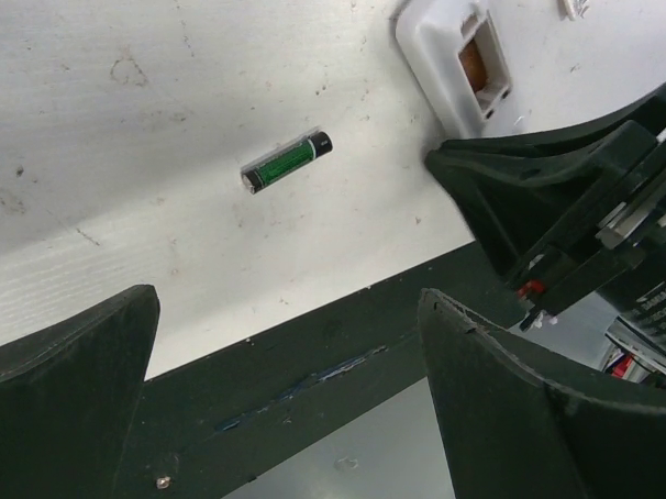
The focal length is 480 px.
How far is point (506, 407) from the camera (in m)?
0.084
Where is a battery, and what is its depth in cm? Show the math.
Pixel: (293, 155)
Opposite edges: (246, 183), (329, 136)
Size in pixels = sqrt((329 - 246)**2 + (183 - 136)**2) = 95 px
True size ~ 4.4 cm
Depth = focal length * true size / size in pixels = 480 * 4.4 / 95 = 22.2 cm
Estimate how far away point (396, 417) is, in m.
0.420
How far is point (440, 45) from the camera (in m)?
0.210
